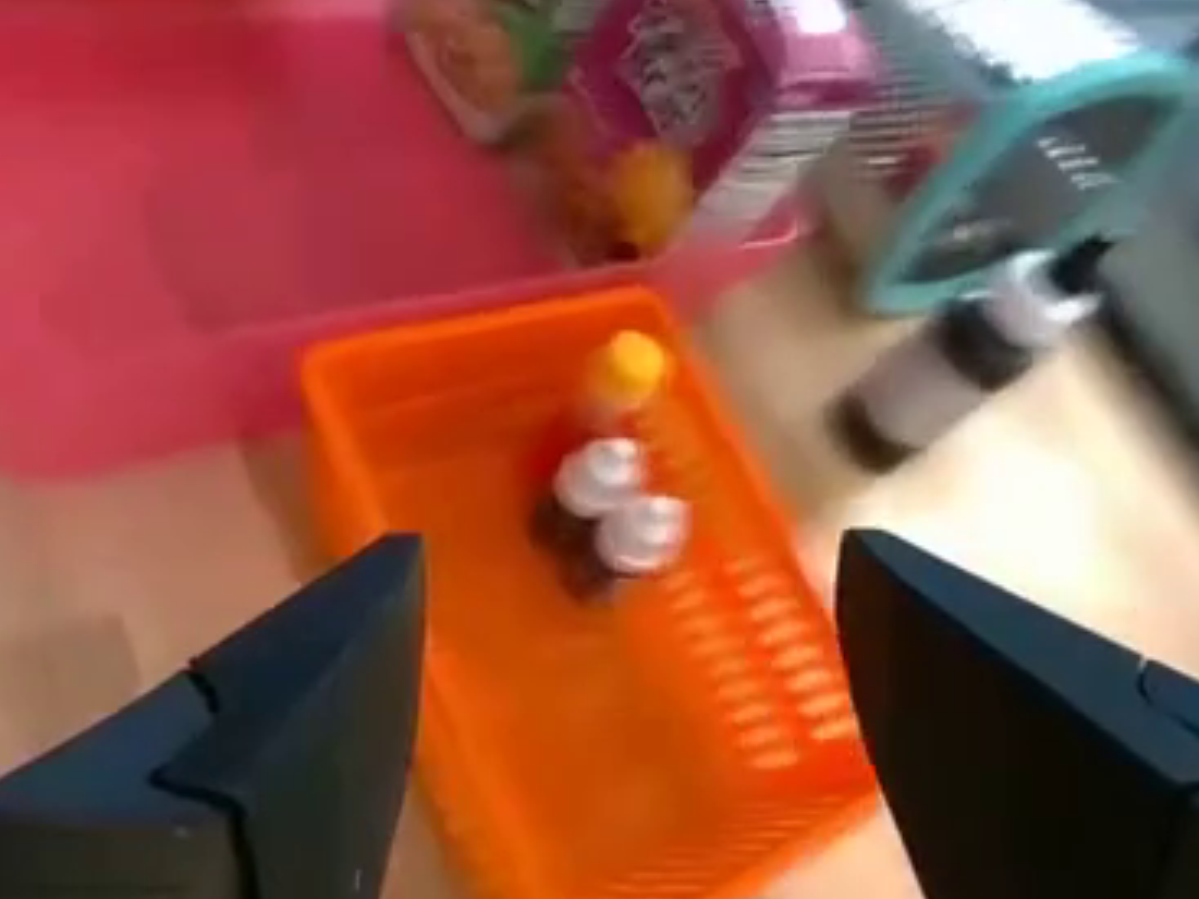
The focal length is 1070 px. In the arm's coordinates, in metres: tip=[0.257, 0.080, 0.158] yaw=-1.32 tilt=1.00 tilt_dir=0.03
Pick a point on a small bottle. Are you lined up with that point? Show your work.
Small bottle: at (638, 541)
Where the gripper would land if lowered straight down: (349, 886)
Gap right in the image ≈ 0.062 m
Gap up in the image ≈ 0.084 m
Image right, in the arm's axes = (cos(yaw), sin(yaw)) = (cos(-1.32), sin(-1.32)) = (0.248, -0.969)
Image up, in the arm's axes = (-sin(yaw), cos(yaw)) = (0.969, 0.248)
Move = gap right * image right + gap up * image up = 0.062 * (0.248, -0.969) + 0.084 * (0.969, 0.248) = (0.097, -0.039) m
New position = tip + move = (0.257, 0.080) + (0.097, -0.039) = (0.354, 0.041) m
Length of the move = sqrt(0.097^2 + (-0.039)^2) = 0.105 m
Lined up (within 0.02 m)? 0.105 >= 0.02, so no
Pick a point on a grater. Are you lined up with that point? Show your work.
Grater: at (1014, 132)
Where the gripper would land if lowered straight down: (349, 886)
Gap right in the image ≈ 0.183 m
Gap up in the image ≈ 0.233 m
Image right, in the arm's axes = (cos(yaw), sin(yaw)) = (cos(-1.32), sin(-1.32)) = (0.248, -0.969)
Image up, in the arm's axes = (-sin(yaw), cos(yaw)) = (0.969, 0.248)
Move = gap right * image right + gap up * image up = 0.183 * (0.248, -0.969) + 0.233 * (0.969, 0.248) = (0.271, -0.120) m
New position = tip + move = (0.257, 0.080) + (0.271, -0.120) = (0.528, -0.040) m
Length of the move = sqrt(0.271^2 + (-0.120)^2) = 0.296 m
Lined up (within 0.02 m)? 0.296 >= 0.02, so no
